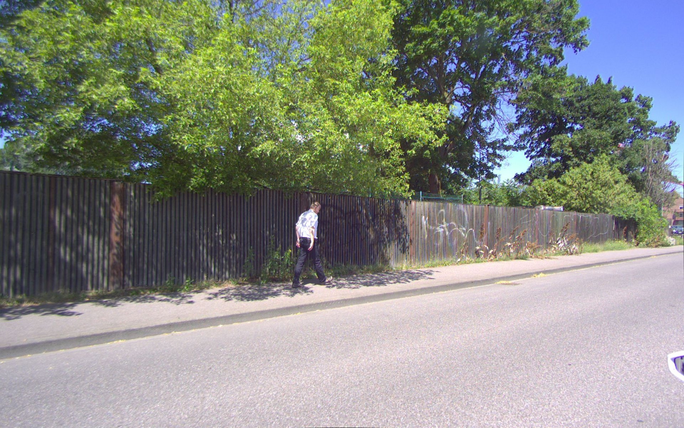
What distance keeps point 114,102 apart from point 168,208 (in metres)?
2.88

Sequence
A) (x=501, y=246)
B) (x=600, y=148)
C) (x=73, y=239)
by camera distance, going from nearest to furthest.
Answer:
(x=73, y=239) → (x=501, y=246) → (x=600, y=148)

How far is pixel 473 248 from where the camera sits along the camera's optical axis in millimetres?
13256

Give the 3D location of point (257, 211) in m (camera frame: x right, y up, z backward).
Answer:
(-2.06, 0.12, -8.26)

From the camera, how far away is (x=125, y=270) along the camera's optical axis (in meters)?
6.71

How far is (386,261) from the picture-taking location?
10.5 m

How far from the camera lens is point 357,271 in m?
9.25

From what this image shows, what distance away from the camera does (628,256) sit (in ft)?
53.2

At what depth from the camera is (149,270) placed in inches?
273

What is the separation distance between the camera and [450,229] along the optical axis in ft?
40.9

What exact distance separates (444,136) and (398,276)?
3.42 metres

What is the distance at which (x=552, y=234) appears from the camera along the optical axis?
56.2ft

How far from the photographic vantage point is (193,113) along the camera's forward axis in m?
5.11

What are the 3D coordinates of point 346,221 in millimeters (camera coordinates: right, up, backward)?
(38, -128, -9831)

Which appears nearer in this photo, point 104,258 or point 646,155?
point 104,258

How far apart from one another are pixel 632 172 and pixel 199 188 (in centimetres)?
3495

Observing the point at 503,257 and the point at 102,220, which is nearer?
the point at 102,220

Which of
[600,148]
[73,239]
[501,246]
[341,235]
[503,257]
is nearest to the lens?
[73,239]

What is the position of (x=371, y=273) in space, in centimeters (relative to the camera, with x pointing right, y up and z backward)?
(69, -141, -908)

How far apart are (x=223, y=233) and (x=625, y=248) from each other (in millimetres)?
20935

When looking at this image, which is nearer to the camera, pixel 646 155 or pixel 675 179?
pixel 646 155

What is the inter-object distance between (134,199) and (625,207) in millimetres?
27187

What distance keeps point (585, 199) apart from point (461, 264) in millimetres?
23320
